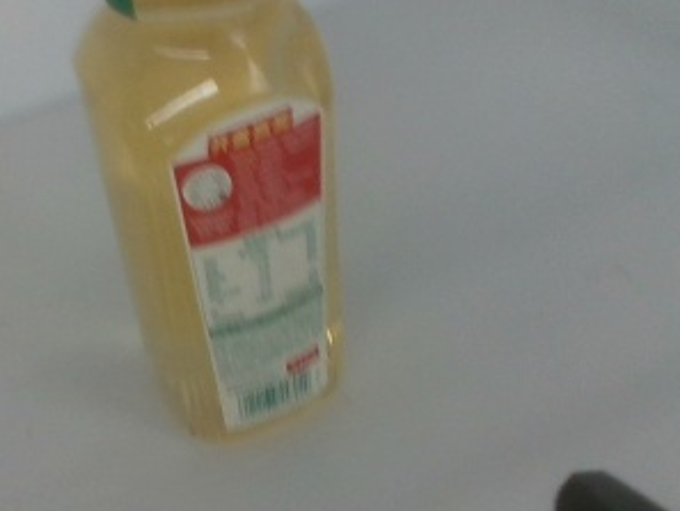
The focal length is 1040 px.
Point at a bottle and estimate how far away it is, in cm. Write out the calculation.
Position in the image: (202, 58)
Edges: (104, 174), (331, 118)
Apparent span = sqrt((331 - 104)^2 + (174 - 118)^2) = 234 px
Real span ≈ 6.1 cm
Distance from the camera = focal length * real span / apparent span = 1040 * 6.1 / 234 = 27.1 cm
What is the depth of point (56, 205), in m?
0.437
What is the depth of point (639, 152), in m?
0.413
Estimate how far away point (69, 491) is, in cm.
33.2
